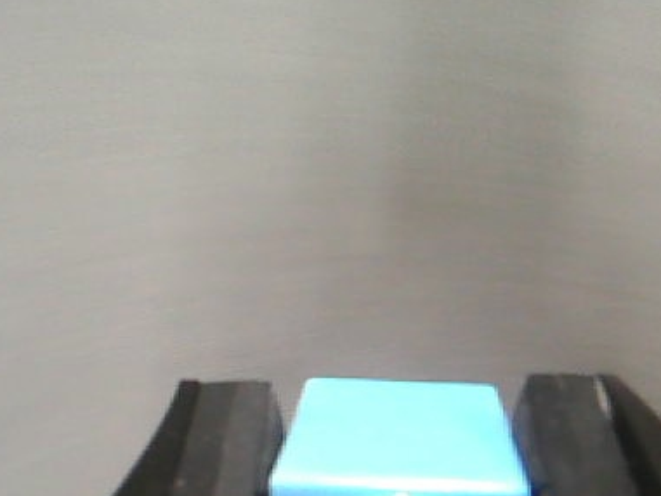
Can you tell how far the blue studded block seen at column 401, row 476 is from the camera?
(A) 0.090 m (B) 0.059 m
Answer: A
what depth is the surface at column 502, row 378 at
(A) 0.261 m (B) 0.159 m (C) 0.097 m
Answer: A
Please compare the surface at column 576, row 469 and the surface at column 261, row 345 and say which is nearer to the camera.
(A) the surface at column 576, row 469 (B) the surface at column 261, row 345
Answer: A
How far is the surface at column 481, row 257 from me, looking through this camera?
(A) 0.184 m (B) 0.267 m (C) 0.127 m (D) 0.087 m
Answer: B
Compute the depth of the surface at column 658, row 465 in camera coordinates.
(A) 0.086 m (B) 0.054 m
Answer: A
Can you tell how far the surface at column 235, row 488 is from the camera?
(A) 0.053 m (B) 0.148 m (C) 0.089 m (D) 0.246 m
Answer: C
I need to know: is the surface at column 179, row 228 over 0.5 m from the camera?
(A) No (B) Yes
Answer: A
